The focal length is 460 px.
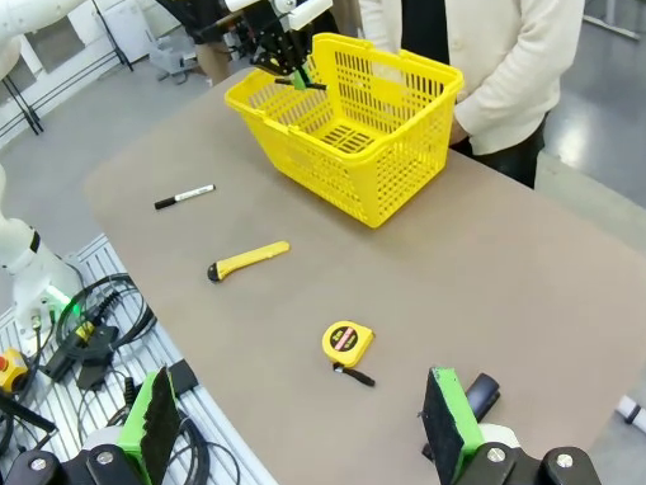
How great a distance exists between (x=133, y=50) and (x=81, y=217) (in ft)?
7.249

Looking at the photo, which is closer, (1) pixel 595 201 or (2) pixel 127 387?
(2) pixel 127 387

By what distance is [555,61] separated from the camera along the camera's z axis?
636 millimetres

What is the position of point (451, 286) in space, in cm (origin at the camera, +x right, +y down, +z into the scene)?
(18.6, 6.3, 64.9)

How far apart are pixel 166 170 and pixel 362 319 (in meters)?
0.611

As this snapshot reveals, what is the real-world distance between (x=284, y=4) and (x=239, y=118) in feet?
1.717

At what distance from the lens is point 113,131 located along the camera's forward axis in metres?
3.123

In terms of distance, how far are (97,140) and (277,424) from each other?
3.166 meters

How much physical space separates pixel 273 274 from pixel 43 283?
0.587 meters

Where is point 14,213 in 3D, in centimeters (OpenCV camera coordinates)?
(-220.4, -20.0, 277.6)

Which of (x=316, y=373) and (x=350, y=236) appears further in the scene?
(x=350, y=236)

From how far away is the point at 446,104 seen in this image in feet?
2.118

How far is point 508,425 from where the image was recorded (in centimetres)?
50.3

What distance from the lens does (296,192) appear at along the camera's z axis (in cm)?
85.2

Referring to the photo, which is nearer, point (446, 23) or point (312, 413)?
point (312, 413)

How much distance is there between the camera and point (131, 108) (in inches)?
129.20

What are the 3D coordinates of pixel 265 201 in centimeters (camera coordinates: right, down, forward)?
(-10.7, -7.7, 85.5)

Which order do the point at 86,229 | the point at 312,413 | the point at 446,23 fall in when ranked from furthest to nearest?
the point at 86,229
the point at 446,23
the point at 312,413

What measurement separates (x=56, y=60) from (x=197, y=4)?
2.393 m

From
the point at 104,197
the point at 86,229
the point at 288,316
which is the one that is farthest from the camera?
the point at 86,229

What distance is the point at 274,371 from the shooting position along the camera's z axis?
626 millimetres

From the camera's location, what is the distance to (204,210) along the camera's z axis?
0.882 metres

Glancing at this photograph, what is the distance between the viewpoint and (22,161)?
327.1 centimetres
